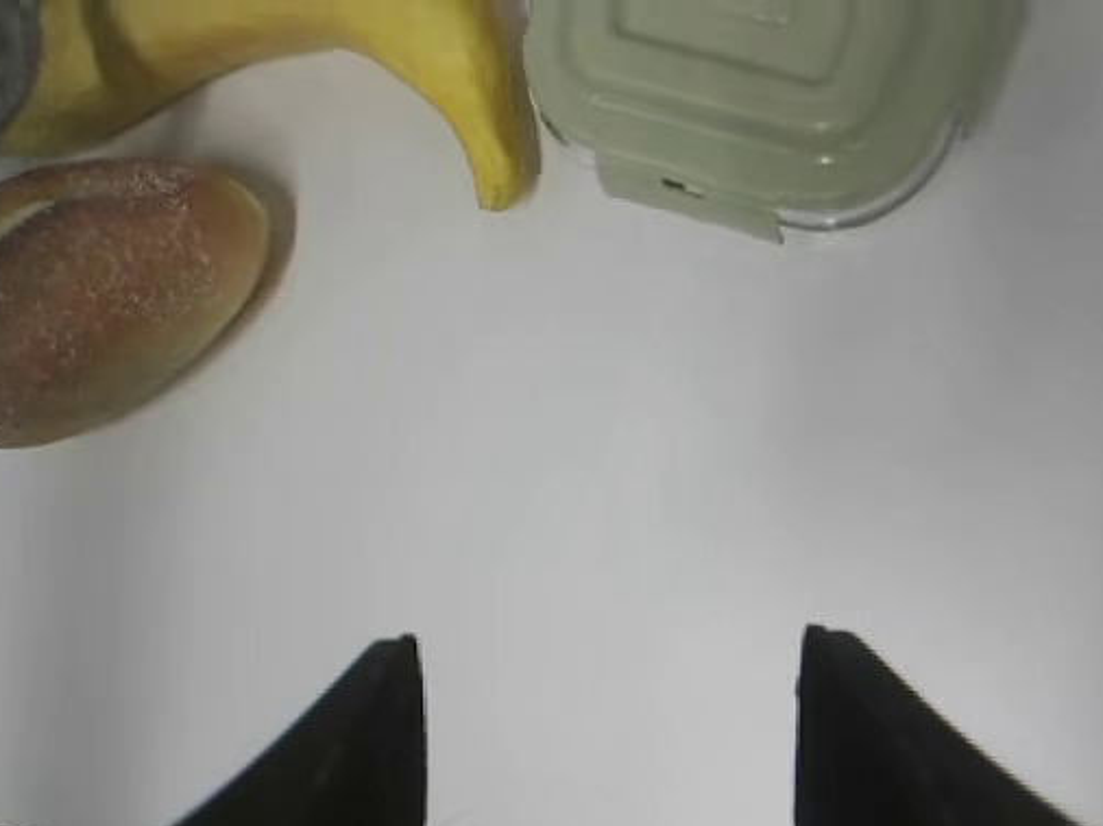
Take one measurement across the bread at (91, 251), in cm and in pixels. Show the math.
Actual size: about 7.2 cm
Opposite edges: (72, 164), (127, 413)
Apparent size = sqrt((127 - 72)^2 + (413 - 164)^2) = 255 px
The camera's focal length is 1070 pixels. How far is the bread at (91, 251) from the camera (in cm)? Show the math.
Distance from the camera = focal length * actual size / apparent size = 1070 * 7.2 / 255 = 30.2 cm
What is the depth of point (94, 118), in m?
0.339
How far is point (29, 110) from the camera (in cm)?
33.3
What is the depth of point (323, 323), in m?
0.332
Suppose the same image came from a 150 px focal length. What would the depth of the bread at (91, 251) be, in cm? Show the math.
Distance from the camera = focal length * actual size / apparent size = 150 * 7.2 / 255 = 4.2 cm
